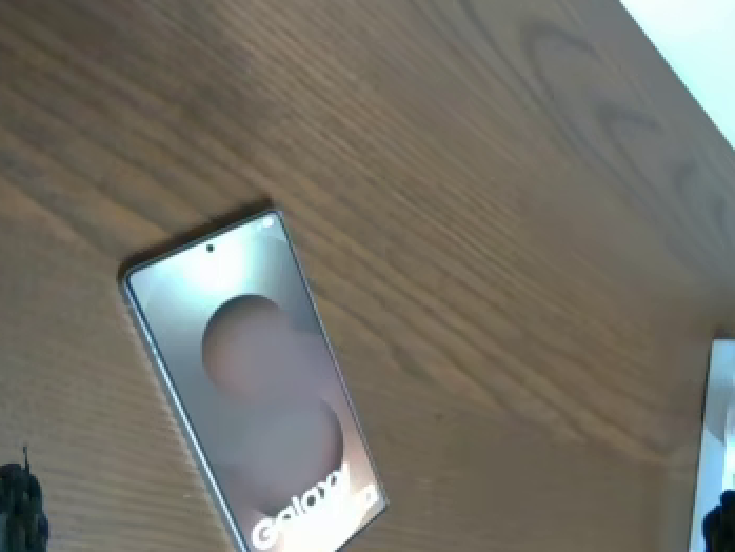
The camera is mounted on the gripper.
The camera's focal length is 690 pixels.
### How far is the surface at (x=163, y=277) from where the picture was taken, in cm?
27.1

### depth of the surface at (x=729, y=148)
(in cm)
70.2

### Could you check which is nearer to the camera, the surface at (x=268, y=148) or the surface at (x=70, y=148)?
surface at (x=70, y=148)

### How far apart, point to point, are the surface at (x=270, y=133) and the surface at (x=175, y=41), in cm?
5.6

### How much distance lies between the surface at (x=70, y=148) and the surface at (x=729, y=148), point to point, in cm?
66.5

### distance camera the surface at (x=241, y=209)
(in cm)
30.7

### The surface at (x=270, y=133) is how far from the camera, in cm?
31.9

